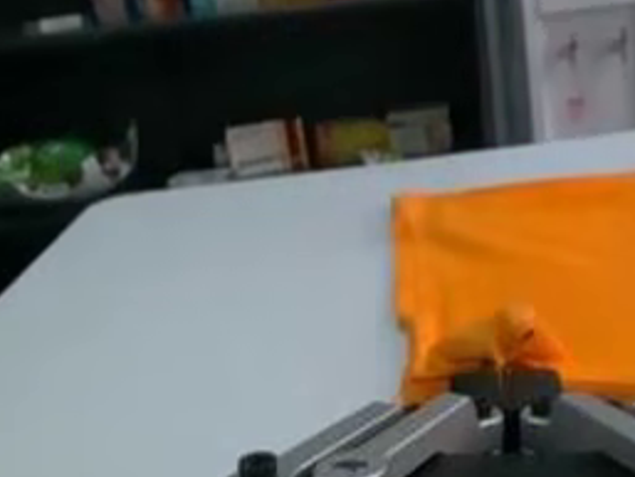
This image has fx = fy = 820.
1. how far pixel (x=67, y=28) from pixel (x=455, y=18)
Options: 0.9 meters | 1.3 meters
0.9 meters
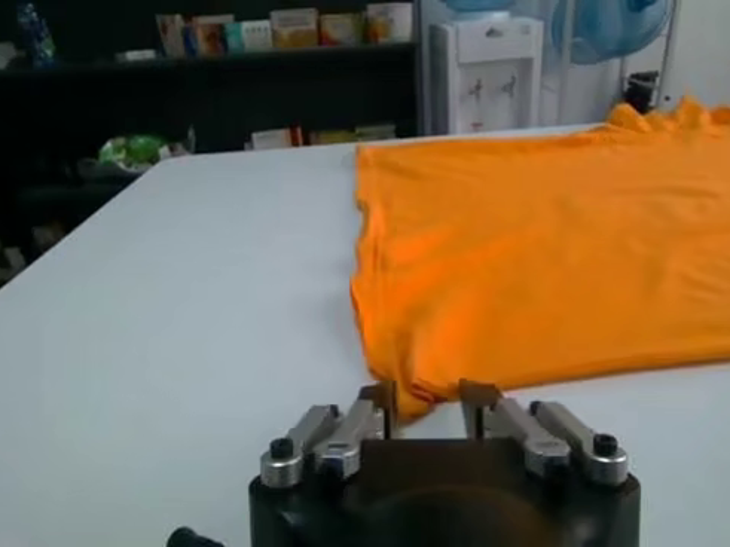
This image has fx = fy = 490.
2. how far pixel (x=202, y=378) from pixel (x=133, y=60)
Options: 0.5 meters | 2.9 meters | 0.9 meters | 1.6 meters
1.6 meters
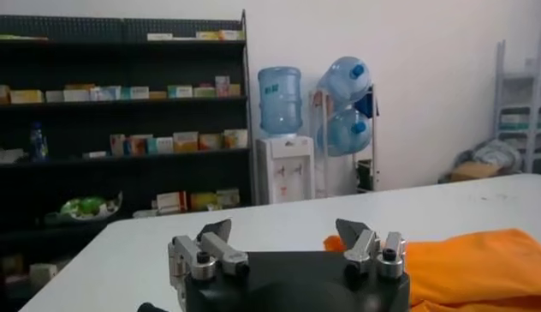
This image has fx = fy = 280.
3. how far pixel (x=413, y=88) from pixel (x=129, y=155)
Options: 1.3 meters | 2.1 meters
2.1 meters
